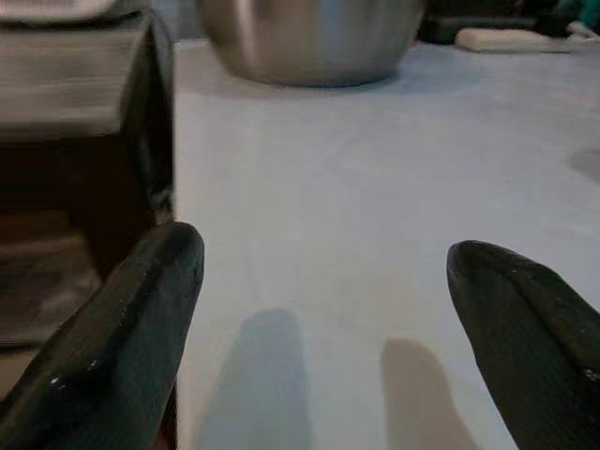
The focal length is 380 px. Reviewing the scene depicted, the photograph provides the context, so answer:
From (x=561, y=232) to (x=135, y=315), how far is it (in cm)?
18.7

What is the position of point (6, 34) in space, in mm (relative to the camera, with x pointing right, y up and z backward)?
(-377, 243, -483)

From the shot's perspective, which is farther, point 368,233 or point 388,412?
point 368,233

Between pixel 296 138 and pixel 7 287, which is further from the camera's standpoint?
pixel 7 287

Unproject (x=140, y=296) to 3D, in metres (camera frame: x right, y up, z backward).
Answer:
(-0.028, -0.012, -0.066)

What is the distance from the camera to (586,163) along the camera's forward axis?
241 mm

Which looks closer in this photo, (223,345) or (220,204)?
(223,345)

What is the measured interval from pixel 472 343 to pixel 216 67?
392 mm

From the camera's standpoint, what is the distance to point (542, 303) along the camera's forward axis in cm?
6.8

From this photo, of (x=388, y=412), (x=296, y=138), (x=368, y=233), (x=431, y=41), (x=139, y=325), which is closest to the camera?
(x=139, y=325)

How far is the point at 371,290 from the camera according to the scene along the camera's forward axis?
0.14 meters

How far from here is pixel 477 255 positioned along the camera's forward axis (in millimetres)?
90

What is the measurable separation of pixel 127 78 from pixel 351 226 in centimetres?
29.4

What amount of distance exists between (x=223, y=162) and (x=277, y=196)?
4.9 cm

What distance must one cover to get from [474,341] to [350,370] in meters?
0.04

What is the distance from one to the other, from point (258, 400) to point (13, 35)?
0.60m

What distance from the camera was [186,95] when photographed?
0.32m

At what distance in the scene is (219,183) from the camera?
0.20 m

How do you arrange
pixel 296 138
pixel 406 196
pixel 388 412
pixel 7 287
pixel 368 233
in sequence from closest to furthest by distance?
pixel 388 412 → pixel 368 233 → pixel 406 196 → pixel 296 138 → pixel 7 287

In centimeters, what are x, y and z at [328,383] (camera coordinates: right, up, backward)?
(0.7, -4.6, -11.1)

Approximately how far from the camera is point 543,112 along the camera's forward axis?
0.32 metres

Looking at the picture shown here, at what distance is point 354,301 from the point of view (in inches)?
5.39

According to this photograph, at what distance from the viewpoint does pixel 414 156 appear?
23.9 centimetres
